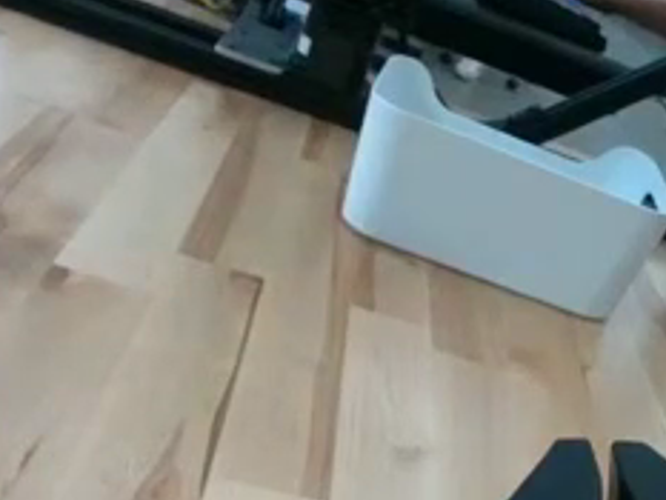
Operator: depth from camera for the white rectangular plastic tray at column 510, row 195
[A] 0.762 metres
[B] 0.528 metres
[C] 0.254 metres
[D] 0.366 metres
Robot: B
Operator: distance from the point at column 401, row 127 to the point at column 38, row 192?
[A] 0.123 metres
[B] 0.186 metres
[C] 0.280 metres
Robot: B
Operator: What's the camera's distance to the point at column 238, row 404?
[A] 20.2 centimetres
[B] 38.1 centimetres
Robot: B
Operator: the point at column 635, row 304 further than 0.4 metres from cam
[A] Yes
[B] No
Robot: A
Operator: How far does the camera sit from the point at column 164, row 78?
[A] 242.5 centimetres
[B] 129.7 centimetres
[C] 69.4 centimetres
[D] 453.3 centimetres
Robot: C
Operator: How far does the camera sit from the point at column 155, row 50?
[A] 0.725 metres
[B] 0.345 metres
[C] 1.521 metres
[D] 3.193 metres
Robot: A
